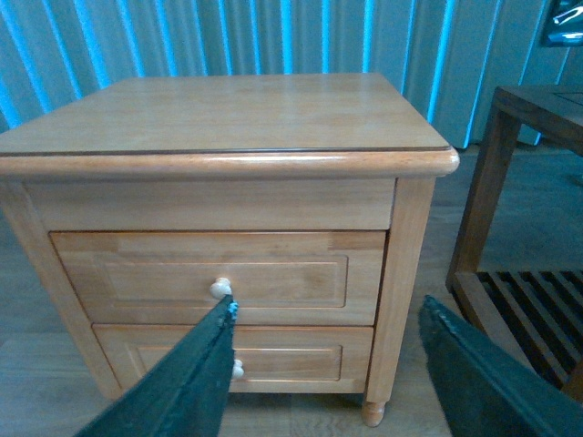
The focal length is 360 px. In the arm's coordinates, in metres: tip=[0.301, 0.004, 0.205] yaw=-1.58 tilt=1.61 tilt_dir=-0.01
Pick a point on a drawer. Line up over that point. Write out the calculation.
Drawer: pixel (292, 278)
Where the gripper would land: (321, 428)
Error right in the image ≈ -0.017 m
Error up in the image ≈ 0.264 m
Image right, in the arm's axes = (cos(yaw), sin(yaw)) = (cos(-1.58), sin(-1.58)) = (-0.009, -1.000)
Image up, in the arm's axes = (-sin(yaw), cos(yaw)) = (1.000, -0.009)
Move = error right · image right + error up · image up = -0.017 · (-0.009, -1.000) + 0.264 · (1.000, -0.009) = (0.264, 0.015) m
New position = tip + move = (0.301, 0.004) + (0.264, 0.015) = (0.565, 0.019) m
Distance to move = √(0.264² + 0.015²) = 0.264 m
Lined up to begin with (within 0.02 m)? 0.264 ≥ 0.02, so no
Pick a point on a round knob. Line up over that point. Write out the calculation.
Round knob: pixel (221, 286)
Where the gripper would land: (321, 428)
Error right in the image ≈ -0.098 m
Error up in the image ≈ 0.251 m
Image right, in the arm's axes = (cos(yaw), sin(yaw)) = (cos(-1.58), sin(-1.58)) = (-0.009, -1.000)
Image up, in the arm's axes = (-sin(yaw), cos(yaw)) = (1.000, -0.009)
Move = error right · image right + error up · image up = -0.098 · (-0.009, -1.000) + 0.251 · (1.000, -0.009) = (0.252, 0.096) m
New position = tip + move = (0.301, 0.004) + (0.252, 0.096) = (0.553, 0.100) m
Distance to move = √(0.252² + 0.096²) = 0.270 m
Lined up to begin with (within 0.02 m)? 0.270 ≥ 0.02, so no
